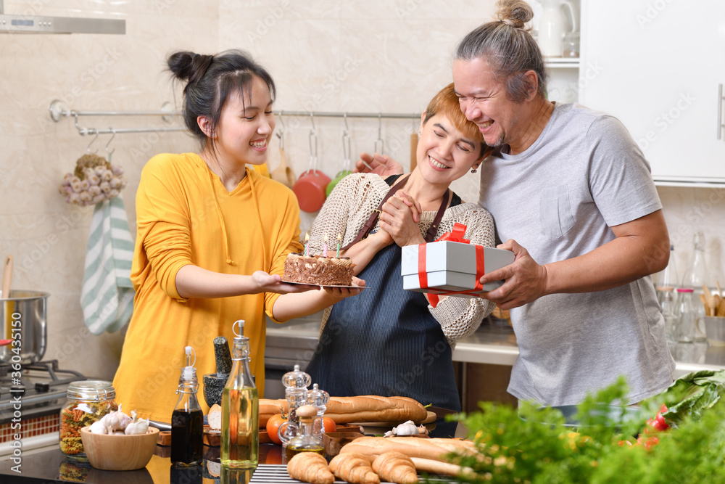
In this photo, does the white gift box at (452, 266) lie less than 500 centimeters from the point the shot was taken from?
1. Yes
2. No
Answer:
1.
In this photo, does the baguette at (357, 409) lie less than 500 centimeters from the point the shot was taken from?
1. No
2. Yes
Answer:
2.
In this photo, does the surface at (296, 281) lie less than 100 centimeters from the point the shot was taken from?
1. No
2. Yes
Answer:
1.
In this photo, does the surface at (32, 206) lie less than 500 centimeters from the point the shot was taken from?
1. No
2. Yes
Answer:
2.
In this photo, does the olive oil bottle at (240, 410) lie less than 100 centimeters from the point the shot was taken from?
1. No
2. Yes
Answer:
1.
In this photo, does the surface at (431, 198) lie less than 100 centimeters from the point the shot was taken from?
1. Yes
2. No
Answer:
2.
